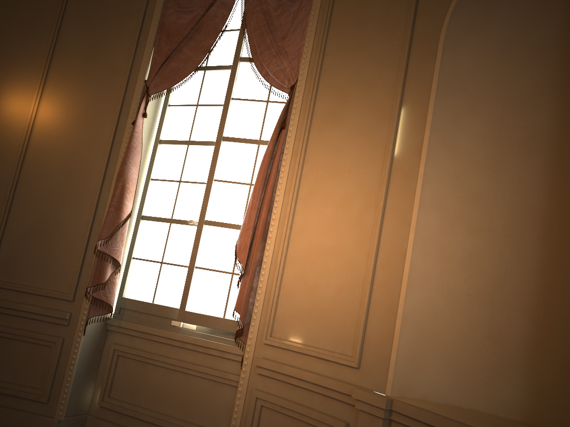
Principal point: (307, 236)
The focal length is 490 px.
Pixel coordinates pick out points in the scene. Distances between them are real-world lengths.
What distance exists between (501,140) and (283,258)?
4.43 feet

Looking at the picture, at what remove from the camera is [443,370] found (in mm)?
2329

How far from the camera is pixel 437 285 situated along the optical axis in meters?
2.38

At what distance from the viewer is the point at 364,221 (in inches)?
103

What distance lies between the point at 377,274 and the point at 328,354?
0.50 m

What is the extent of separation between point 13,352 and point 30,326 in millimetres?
216

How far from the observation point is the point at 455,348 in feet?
7.69

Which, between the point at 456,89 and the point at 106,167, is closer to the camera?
the point at 456,89

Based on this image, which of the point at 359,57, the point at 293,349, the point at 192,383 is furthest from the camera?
the point at 192,383

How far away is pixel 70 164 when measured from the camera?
12.2 feet

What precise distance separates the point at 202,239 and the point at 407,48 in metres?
1.82

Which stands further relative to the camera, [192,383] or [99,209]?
[99,209]

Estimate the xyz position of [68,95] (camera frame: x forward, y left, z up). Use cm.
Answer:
(380, 184, 109)

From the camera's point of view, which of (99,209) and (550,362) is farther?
(99,209)

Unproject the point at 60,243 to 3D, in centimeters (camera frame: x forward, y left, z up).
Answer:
(362, 181, -5)

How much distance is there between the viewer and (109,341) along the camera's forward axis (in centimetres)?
370

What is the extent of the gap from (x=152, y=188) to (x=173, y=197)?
0.24 meters

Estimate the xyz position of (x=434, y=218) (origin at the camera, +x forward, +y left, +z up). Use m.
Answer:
(2.41, -0.62, 0.09)

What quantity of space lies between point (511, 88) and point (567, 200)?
671 mm

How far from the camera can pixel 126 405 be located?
350 cm

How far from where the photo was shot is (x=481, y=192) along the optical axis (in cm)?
245

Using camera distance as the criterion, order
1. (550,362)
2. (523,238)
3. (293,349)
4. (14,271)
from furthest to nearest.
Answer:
(14,271)
(293,349)
(523,238)
(550,362)

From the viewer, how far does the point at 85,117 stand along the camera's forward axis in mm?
3767
